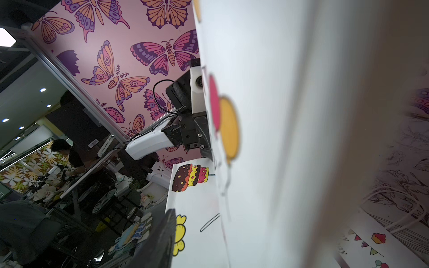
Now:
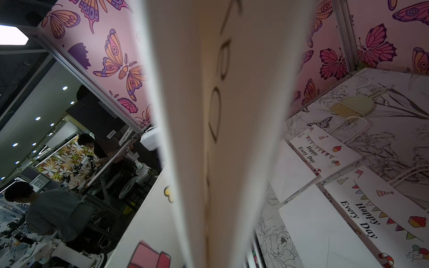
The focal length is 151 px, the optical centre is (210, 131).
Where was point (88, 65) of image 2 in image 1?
[77, 72]
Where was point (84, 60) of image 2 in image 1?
[73, 66]
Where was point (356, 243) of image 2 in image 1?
[329, 258]
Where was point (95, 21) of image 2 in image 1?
[89, 31]
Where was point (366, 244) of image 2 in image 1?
[337, 259]
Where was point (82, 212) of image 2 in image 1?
[46, 229]
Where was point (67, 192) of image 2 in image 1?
[30, 205]
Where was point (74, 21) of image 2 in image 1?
[67, 29]
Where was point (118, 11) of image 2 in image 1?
[114, 25]
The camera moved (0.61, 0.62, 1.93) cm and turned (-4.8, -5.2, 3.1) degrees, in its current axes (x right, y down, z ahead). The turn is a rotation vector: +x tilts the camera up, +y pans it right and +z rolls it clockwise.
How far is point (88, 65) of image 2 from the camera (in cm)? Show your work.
In image 1: (77, 72)
Lens distortion: small
With the camera's turn undone = (77, 72) rotated by (4.8, 5.2, -3.1) degrees = (93, 69)
Disparity in x = 93 - 88 = 5 px, too small to triangulate
Depth by eye: about 65.1 cm
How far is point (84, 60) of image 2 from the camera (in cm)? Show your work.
In image 1: (73, 66)
Lens distortion: small, but non-square pixels can throw off triangulation
Depth by eye: about 64.2 cm
